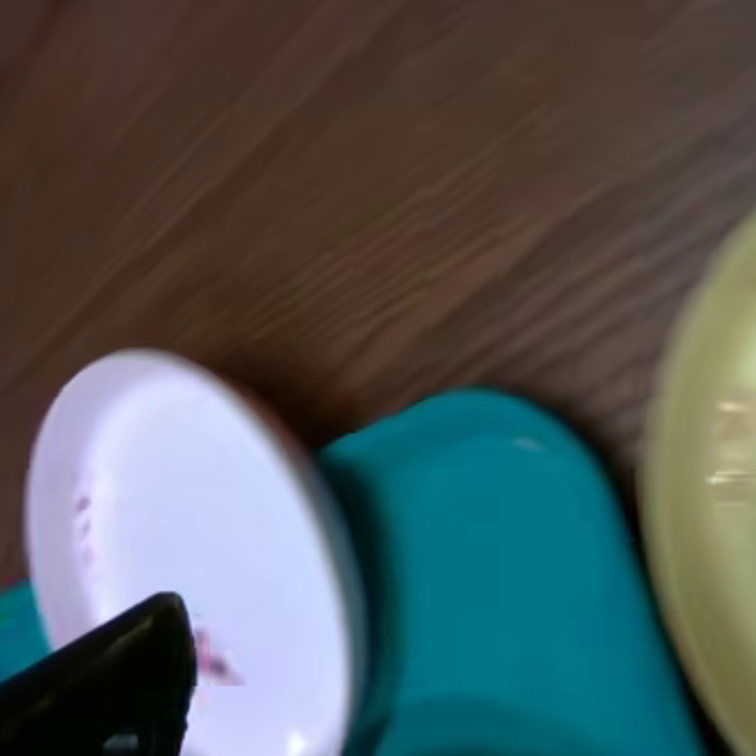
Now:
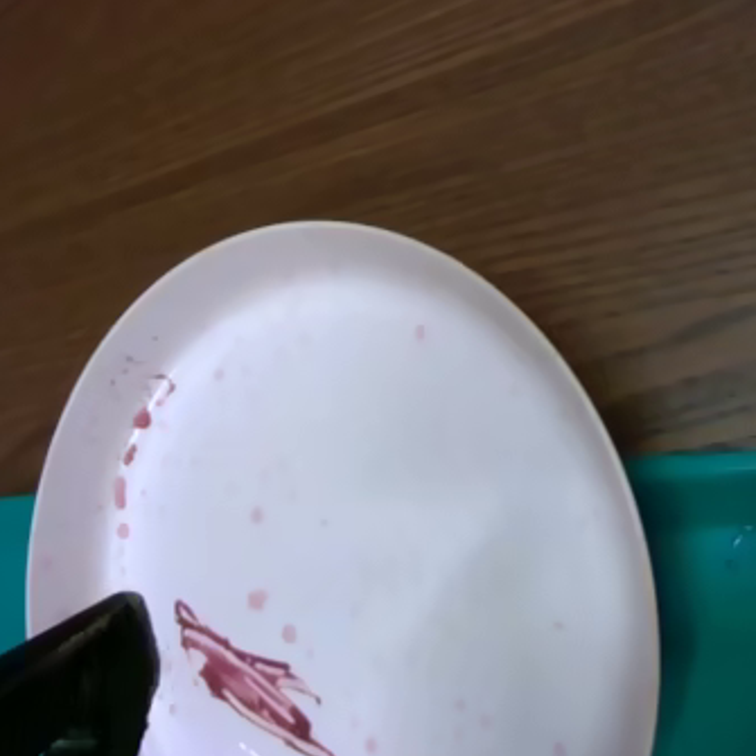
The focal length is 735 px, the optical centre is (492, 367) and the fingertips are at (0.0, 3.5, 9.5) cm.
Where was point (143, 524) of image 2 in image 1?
[104, 570]
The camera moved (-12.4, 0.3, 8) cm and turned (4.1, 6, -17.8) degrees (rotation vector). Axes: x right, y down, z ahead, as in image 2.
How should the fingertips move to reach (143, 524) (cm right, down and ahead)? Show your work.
In image 1: (104, 570)
Lens distortion: small
Without the rotation = (104, 570) rotated by (-4.1, -6, 17.8) degrees = (-65, 490)
Parallax in x = -65 − 143 = -208 px
Pixels from centre = -65 − 492 = -557 px
Depth = (focal length × move right − pixels from centre × move ahead) / parallax = (735 × (-12.4) − (-557) × 8) / (-208) = (-9114 − (-4456)) / (-208) = -4658 / (-208) = 22.4 cm
Right of the camera = (x − centre x) × depth / focal length = (143 − 492) × 22.4 / 735 = -10.6 cm
Down from the camera = (y − centre y) × depth / focal length = (524 − 367) × 22.4 / 735 = 4.8 cm
Offset = (right, down, depth) − fingertips = (-10.6, 4.8, 22.4) − (0.0, 3.5, 9.5) = (-10.6, 1.3, 12.9) cm
Would closing now pinch that exact spot? no
